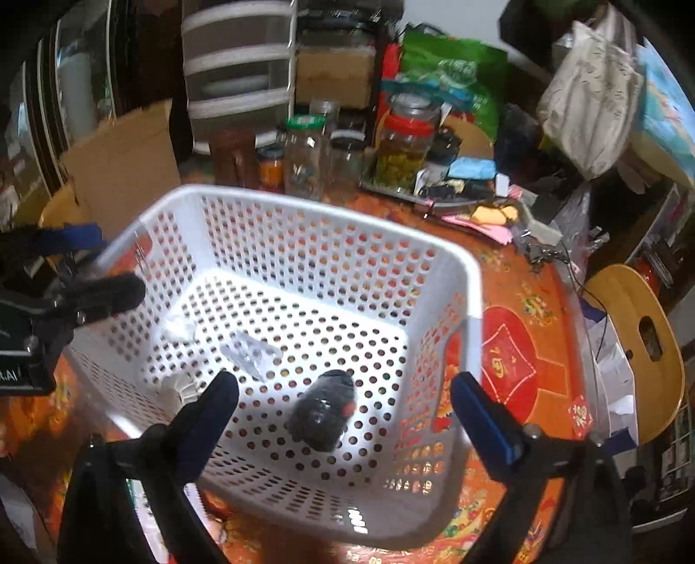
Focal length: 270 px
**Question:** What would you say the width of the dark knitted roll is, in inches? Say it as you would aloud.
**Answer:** Two inches.

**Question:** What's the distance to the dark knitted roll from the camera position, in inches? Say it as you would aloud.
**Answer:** Eight inches.

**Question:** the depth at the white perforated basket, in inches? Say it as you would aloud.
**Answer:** Nine inches.

